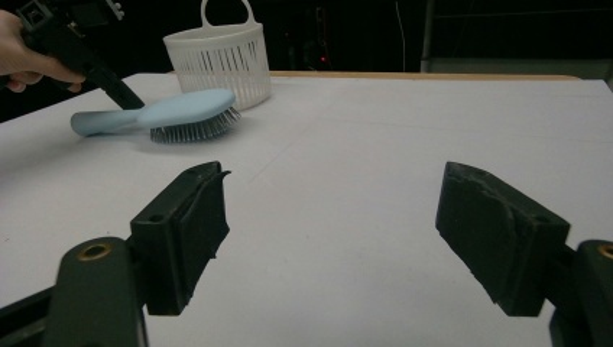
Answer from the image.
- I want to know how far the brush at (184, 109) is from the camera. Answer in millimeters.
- 322 mm
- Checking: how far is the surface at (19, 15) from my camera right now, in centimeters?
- 29.8 cm
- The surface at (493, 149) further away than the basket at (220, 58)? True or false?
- false
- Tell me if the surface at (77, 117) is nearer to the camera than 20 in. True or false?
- true
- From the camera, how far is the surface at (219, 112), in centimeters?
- 32.3 cm
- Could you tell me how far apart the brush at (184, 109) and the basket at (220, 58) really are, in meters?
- 0.087 m
